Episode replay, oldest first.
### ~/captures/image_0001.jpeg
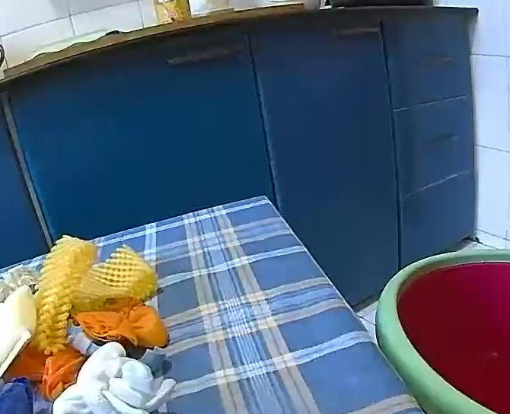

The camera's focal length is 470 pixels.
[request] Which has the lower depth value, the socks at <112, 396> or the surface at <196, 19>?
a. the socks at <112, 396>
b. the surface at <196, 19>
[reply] a
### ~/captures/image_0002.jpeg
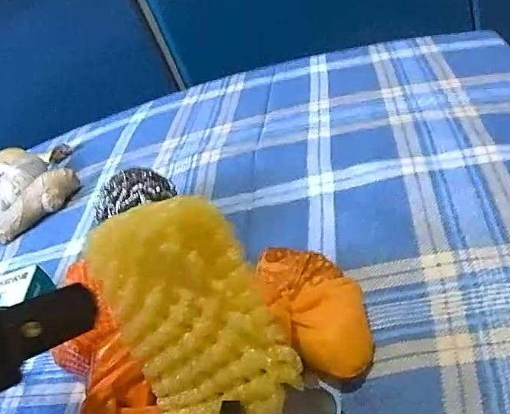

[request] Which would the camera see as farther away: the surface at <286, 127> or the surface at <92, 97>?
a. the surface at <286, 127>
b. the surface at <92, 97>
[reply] b
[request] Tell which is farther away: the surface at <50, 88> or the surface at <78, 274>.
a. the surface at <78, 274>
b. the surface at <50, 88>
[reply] b
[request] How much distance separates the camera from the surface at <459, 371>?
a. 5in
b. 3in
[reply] a
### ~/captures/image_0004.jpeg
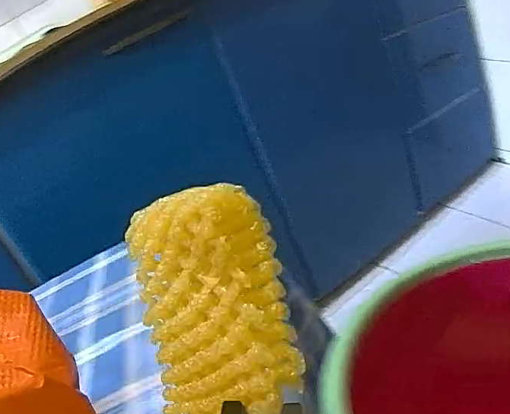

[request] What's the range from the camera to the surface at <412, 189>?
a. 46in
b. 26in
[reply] a
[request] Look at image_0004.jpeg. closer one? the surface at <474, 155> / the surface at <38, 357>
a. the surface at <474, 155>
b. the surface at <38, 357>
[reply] b
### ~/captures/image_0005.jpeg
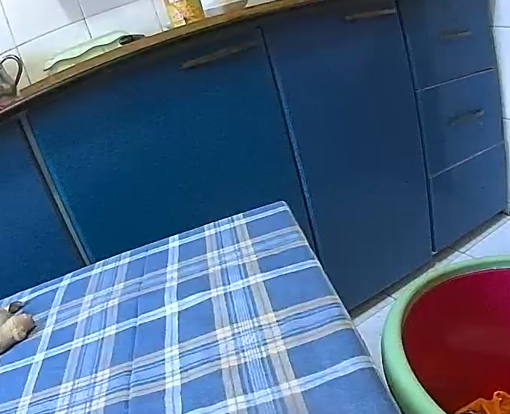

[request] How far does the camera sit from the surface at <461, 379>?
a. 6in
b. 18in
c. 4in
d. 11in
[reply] b
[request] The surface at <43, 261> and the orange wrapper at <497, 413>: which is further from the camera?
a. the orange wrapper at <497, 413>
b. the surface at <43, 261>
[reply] b
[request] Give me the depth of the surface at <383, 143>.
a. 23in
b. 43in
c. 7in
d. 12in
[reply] b
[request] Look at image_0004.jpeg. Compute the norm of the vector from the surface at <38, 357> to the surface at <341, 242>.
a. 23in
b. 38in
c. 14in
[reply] b
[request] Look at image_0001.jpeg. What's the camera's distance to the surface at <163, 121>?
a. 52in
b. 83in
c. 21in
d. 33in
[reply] d
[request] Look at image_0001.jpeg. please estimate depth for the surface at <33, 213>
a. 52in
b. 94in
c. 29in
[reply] c
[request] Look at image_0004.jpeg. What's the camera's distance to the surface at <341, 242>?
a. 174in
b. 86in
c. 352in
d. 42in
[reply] d
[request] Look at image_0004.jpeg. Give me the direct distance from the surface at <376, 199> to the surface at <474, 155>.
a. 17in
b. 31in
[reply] a
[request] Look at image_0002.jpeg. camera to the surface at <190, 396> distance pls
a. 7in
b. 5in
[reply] b
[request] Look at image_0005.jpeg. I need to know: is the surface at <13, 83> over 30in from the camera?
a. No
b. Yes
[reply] b
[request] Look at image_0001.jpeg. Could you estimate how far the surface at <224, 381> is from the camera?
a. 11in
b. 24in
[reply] a
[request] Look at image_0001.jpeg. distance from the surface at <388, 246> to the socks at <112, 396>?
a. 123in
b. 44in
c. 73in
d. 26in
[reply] b
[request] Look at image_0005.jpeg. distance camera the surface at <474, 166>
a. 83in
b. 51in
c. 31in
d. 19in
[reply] b
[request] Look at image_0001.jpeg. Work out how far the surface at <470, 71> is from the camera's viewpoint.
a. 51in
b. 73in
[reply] a
